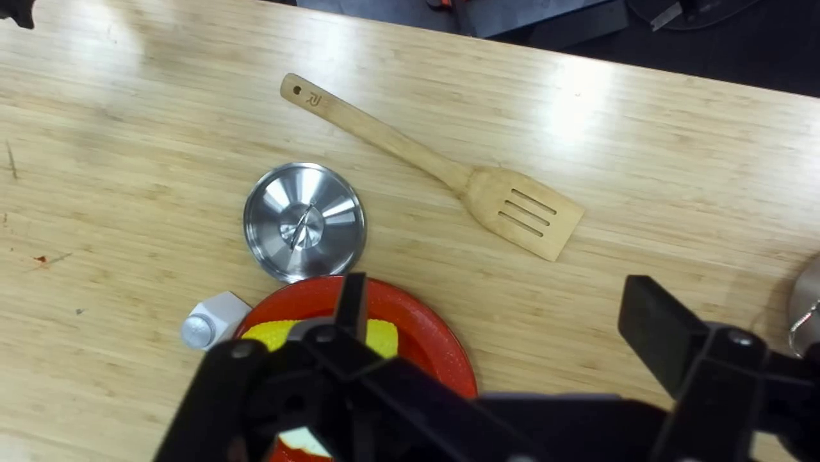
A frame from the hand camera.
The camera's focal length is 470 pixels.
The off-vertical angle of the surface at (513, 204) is 86 degrees.
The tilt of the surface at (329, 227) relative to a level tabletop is 2 degrees.
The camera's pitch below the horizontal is 80 degrees.
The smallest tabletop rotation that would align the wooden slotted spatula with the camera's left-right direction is 28 degrees.
